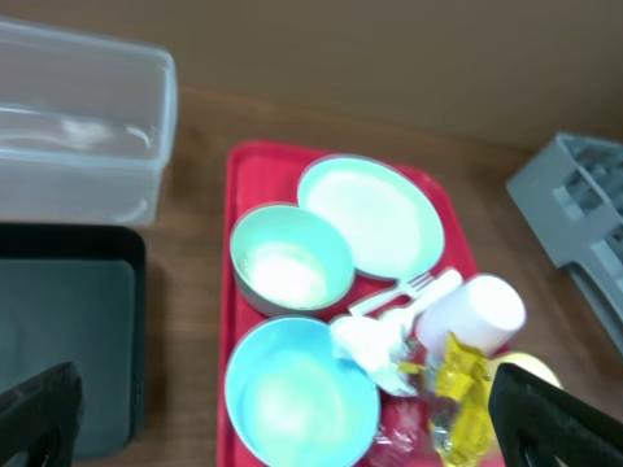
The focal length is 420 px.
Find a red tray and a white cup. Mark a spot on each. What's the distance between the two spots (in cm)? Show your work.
Red tray: at (268, 164), depth ≈ 53.2 cm
White cup: at (480, 311), depth ≈ 36.9 cm
Gap in the image plane ≈ 25.1 cm
Depth gap = 53.2 − 36.9 = 16.3 cm
Total distance = √(gap in the image plane² + depth gap²) = √(25.1² + 16.3²) = 29.9 cm
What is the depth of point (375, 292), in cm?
45.2
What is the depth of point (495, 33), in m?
0.578
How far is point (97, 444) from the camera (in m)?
0.298
